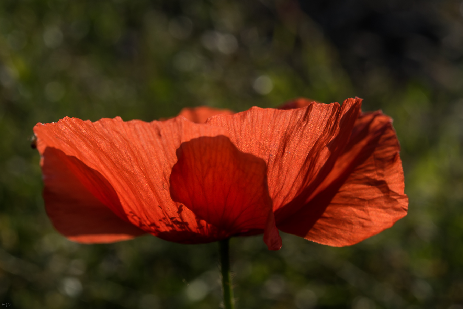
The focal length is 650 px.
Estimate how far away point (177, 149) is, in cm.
12.3
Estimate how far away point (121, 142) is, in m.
0.124
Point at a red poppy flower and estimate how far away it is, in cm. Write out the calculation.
Pixel: (225, 175)
Edge pixels: (45, 178), (400, 173)
Size in the image = sqrt((400 - 45)**2 + (178 - 173)**2) = 355 px
Real size ~ 7.2 cm
Depth = focal length * real size / size in the image = 650 * 7.2 / 355 = 13.2 cm
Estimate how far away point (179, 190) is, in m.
0.128
